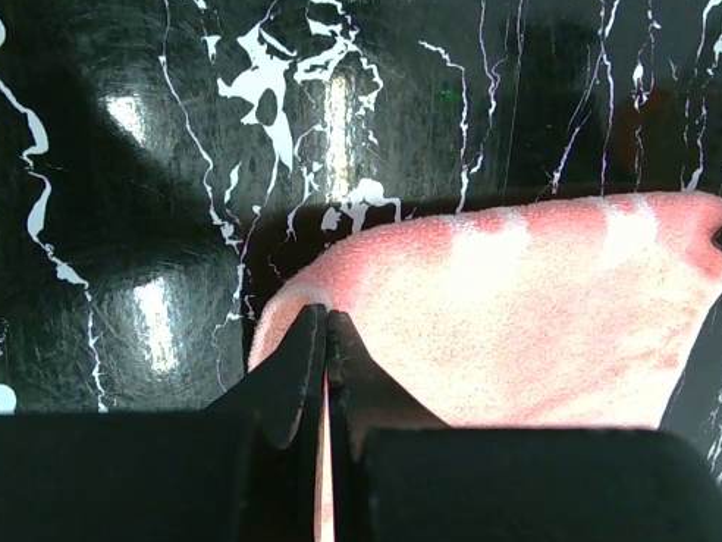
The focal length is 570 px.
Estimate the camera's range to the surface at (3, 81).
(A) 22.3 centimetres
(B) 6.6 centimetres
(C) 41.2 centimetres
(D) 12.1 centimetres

D

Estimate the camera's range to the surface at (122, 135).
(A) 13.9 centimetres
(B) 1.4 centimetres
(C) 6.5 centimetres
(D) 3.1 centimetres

A

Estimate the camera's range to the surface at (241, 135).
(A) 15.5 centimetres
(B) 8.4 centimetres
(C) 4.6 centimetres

A

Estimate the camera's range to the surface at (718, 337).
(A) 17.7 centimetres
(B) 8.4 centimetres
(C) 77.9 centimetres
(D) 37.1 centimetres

D

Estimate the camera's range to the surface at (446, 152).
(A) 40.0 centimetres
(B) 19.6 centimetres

B

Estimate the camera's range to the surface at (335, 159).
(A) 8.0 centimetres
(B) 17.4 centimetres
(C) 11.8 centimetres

B

